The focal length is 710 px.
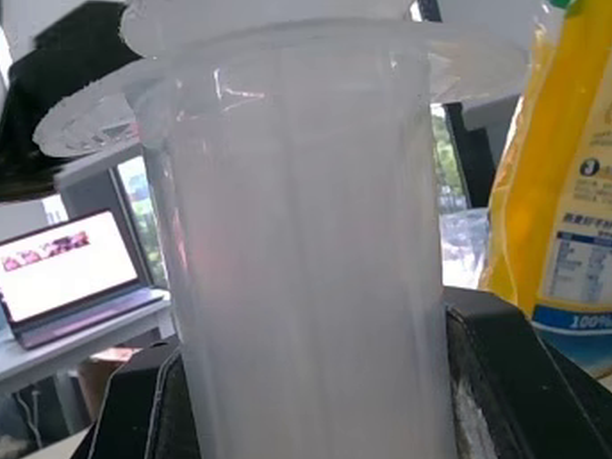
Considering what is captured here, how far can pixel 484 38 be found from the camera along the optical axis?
8.2 cm

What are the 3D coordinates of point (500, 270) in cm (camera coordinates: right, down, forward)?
(9.4, 2.1, 34.9)

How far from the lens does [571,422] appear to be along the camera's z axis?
6.4cm

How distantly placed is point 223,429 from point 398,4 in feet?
0.17

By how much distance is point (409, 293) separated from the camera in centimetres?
7.8

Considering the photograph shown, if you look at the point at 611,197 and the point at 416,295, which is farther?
the point at 611,197

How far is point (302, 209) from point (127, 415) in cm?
2.8

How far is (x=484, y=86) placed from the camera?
9.6 centimetres

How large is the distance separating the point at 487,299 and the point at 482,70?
28 mm

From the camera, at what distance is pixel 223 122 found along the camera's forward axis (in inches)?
2.90

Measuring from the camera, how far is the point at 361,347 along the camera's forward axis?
7.5cm

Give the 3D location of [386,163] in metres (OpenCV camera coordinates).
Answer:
(0.008, -0.007, 0.076)

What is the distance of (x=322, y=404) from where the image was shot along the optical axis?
0.246 ft

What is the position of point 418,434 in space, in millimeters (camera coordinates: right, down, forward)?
(13, 23, 79)

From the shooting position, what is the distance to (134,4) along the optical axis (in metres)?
0.08

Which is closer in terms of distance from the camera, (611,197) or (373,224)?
(373,224)

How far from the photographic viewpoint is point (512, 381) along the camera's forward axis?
0.225 feet

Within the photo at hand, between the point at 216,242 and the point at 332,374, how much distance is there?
1.9 centimetres

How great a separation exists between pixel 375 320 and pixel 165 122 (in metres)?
0.03

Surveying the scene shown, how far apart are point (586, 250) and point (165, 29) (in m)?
0.28

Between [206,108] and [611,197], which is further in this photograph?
[611,197]
